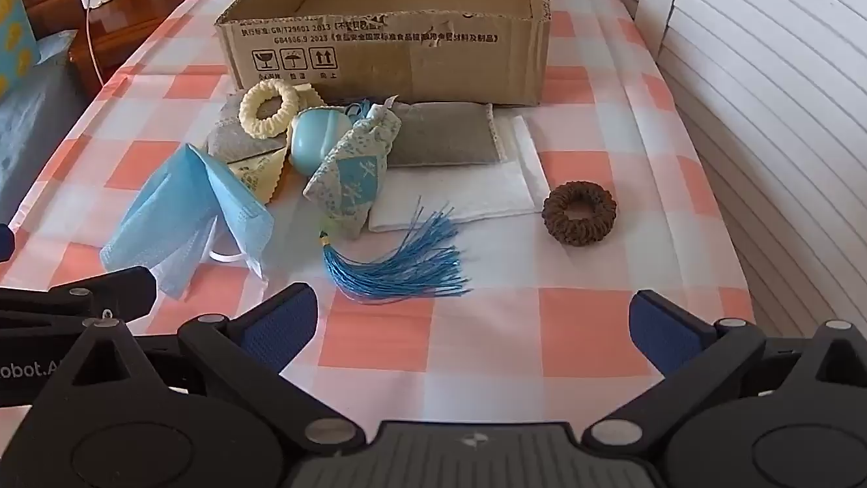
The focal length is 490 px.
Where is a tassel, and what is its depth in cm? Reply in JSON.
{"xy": [399, 260], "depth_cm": 27.6}
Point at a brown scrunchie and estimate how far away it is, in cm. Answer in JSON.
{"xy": [579, 212], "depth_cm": 29.8}
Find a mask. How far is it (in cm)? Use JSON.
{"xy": [191, 214], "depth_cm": 26.2}
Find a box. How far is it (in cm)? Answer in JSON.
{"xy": [394, 37], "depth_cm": 33.2}
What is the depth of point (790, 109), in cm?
35.8
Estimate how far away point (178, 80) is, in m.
0.406
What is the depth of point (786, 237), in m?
0.392
